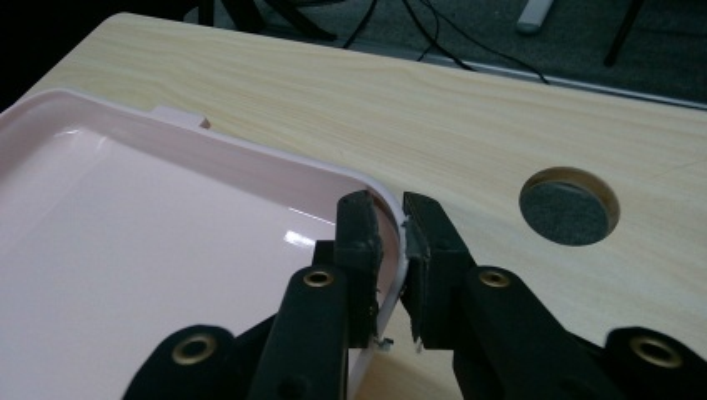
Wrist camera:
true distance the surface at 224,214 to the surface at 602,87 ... 1.100 m
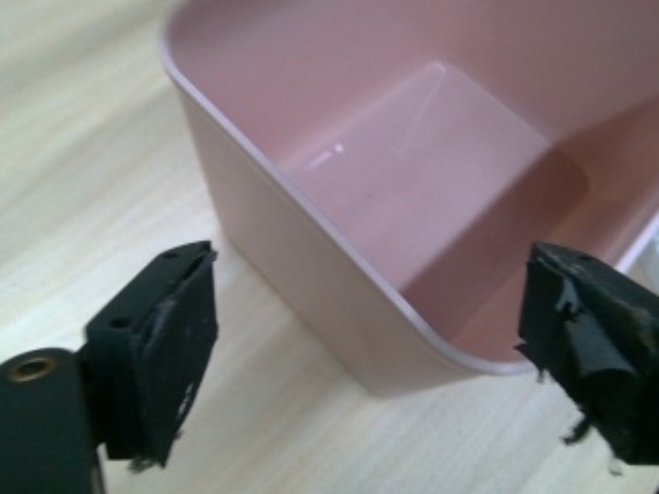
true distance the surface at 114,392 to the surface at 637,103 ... 0.290 m
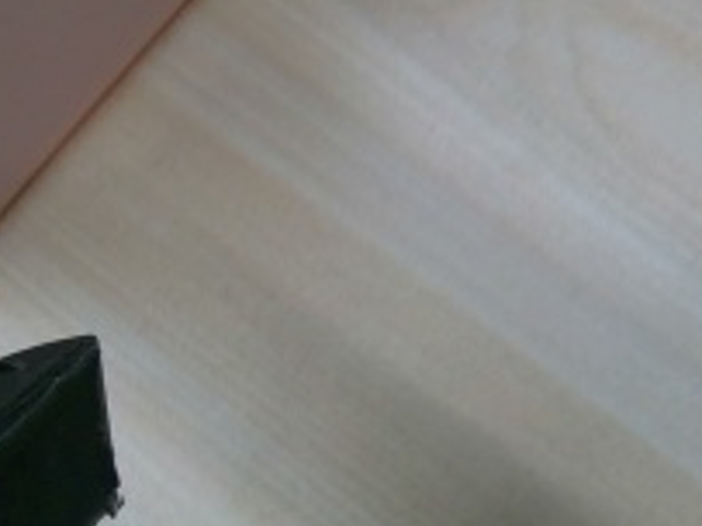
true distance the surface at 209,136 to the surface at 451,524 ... 0.100 m
